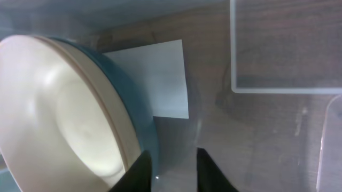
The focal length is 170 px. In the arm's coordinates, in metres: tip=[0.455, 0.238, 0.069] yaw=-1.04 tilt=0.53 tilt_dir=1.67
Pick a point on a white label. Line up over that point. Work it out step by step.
White label: at (160, 80)
Going straight down, the gripper lands at: (207, 118)
Error right in the picture ≈ -0.049 m
Error up in the picture ≈ 0.032 m
Picture right, in the arm's axes = (cos(yaw), sin(yaw)) = (cos(-1.04), sin(-1.04)) = (0.506, -0.862)
Picture up, in the arm's axes = (-sin(yaw), cos(yaw)) = (0.862, 0.506)
Move = error right × picture right + error up × picture up = -0.049 × (0.506, -0.862) + 0.032 × (0.862, 0.506) = (0.003, 0.058) m
Goal = tip + move = (0.455, 0.238) + (0.003, 0.058) = (0.458, 0.296) m
Length of the move = √(0.003² + 0.058²) = 0.058 m
Lined up before the move (within 0.02 m)? 0.058 ≥ 0.02, so no
